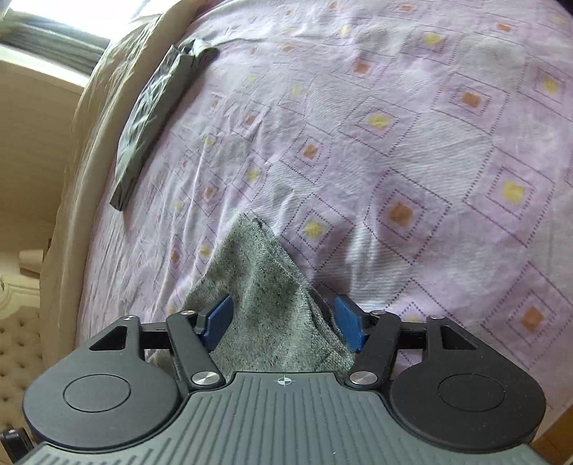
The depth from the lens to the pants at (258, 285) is 15.0 centimetres.
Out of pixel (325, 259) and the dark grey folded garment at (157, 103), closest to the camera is pixel (325, 259).
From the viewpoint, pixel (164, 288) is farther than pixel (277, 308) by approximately 13.1 centimetres.
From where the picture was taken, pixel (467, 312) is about 9.5 centimetres away.
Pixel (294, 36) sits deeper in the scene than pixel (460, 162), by 10.9 centimetres.
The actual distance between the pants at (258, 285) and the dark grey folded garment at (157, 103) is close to 37.3 centimetres.
